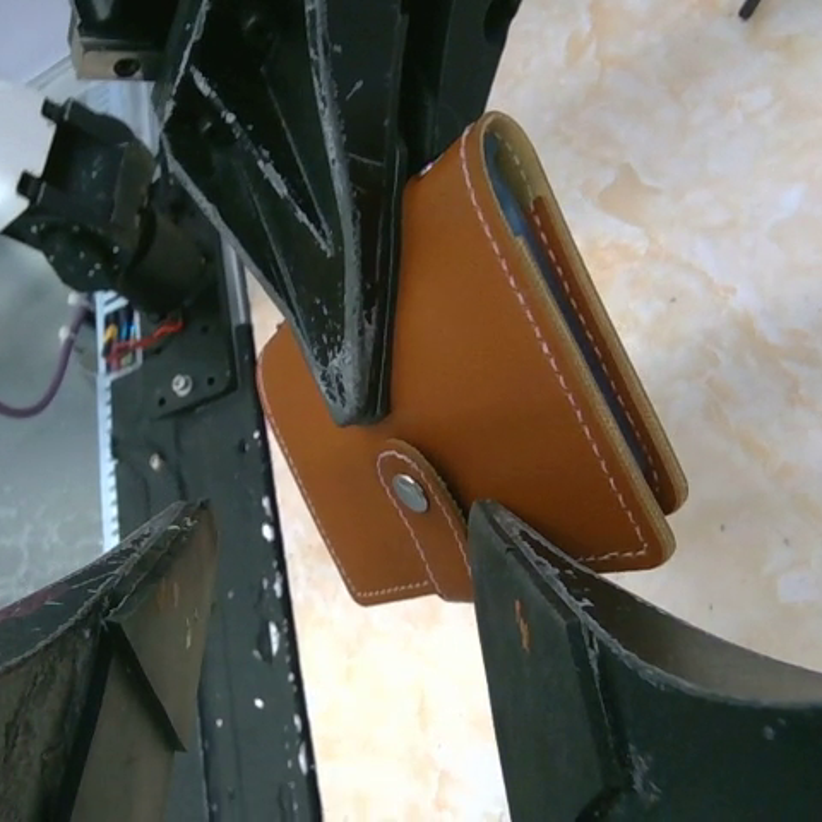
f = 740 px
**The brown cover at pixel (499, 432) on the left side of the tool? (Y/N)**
N

